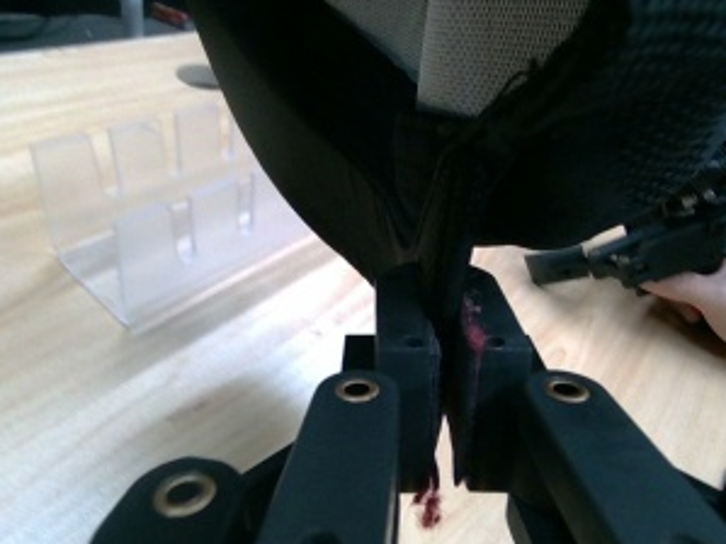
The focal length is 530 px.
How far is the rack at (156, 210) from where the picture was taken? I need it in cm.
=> From where the picture was taken, the rack at (156, 210) is about 24 centimeters away.
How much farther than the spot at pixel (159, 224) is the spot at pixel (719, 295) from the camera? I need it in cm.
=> The distance from the camera to the spot at pixel (719, 295) minus the distance to the spot at pixel (159, 224) comes out to 8 centimeters.
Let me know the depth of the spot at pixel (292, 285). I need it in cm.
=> The picture puts the spot at pixel (292, 285) at a depth of 31 centimeters.
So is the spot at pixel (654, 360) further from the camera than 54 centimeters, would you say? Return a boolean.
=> false
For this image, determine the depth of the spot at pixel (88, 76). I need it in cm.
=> The picture puts the spot at pixel (88, 76) at a depth of 43 centimeters.
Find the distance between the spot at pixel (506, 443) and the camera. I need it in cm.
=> The picture puts the spot at pixel (506, 443) at a depth of 8 centimeters.
